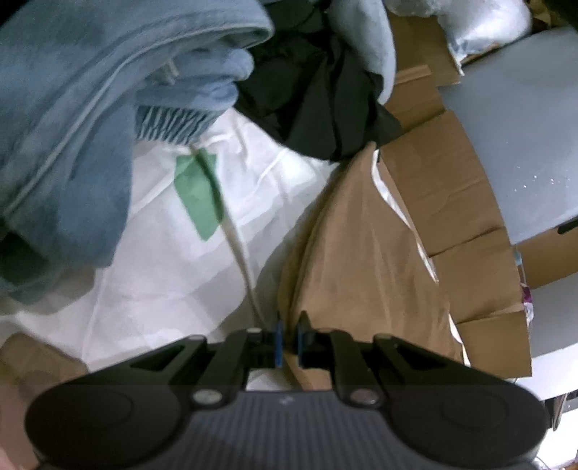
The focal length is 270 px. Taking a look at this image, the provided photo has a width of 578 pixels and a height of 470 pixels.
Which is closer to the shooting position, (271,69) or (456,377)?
(456,377)

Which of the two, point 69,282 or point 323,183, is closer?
point 69,282

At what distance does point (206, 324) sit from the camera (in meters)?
0.183

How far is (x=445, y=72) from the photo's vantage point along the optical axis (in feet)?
1.216

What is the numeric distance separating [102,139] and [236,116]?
187mm

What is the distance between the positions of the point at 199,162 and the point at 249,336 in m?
0.156

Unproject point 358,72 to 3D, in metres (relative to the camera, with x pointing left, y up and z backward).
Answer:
(-0.092, 0.243, -0.296)

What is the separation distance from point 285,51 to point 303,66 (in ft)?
0.102

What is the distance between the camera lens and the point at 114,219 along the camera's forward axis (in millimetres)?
98

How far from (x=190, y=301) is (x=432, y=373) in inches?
6.27

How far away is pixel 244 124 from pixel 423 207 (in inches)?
17.90

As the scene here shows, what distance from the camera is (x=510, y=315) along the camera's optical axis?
51.1 centimetres

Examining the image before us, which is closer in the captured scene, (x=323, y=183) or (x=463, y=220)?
(x=323, y=183)

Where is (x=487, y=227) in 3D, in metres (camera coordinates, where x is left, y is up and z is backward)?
(-0.450, 0.056, -0.489)

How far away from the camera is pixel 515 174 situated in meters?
0.447

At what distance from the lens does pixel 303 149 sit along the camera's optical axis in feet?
0.963

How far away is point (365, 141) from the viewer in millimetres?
343

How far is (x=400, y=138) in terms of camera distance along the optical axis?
495 millimetres

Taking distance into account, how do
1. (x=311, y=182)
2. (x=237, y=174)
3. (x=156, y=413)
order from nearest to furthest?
(x=156, y=413) < (x=237, y=174) < (x=311, y=182)

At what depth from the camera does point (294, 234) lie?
26.4 centimetres

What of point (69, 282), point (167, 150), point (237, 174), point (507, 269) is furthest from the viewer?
point (507, 269)

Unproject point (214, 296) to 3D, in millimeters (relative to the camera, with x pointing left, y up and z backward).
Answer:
(57, -33, -192)

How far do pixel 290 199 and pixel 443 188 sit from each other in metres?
0.412
